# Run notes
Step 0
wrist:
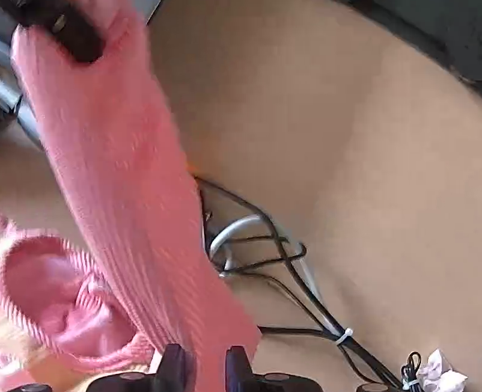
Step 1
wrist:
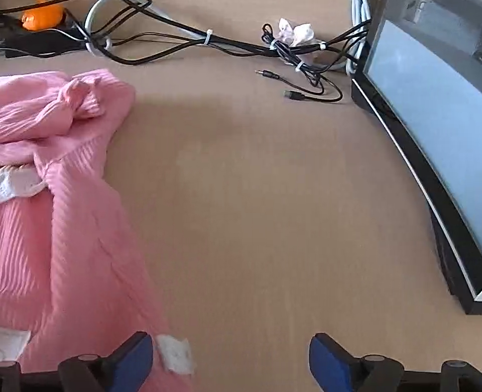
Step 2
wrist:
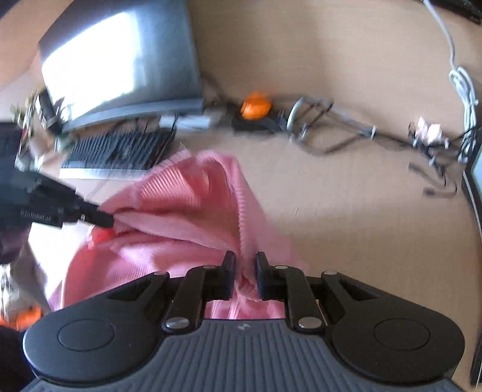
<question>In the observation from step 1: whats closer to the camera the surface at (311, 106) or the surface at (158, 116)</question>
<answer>The surface at (158, 116), I think.</answer>
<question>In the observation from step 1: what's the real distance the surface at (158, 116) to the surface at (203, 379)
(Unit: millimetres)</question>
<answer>Estimated: 268 mm.</answer>
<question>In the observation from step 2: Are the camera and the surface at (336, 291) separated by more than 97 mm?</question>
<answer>no</answer>
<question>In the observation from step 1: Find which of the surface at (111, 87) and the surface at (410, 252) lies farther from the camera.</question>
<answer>It's the surface at (111, 87).</answer>
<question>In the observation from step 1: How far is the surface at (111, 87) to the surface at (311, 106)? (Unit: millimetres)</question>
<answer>Approximately 234 mm.</answer>
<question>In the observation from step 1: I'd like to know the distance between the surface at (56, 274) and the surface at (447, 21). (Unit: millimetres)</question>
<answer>383 mm or so.</answer>
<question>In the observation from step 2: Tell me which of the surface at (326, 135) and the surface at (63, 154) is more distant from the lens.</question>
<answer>Probably the surface at (63, 154).</answer>
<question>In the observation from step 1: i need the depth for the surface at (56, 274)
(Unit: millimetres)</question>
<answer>It's 180 mm away.</answer>
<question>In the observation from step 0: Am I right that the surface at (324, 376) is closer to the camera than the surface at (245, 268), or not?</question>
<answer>yes</answer>
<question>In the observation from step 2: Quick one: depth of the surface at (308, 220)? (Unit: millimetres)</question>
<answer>264 mm or so.</answer>
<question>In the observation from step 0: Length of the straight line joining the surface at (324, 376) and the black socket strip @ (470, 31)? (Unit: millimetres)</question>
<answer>It's about 350 mm.</answer>
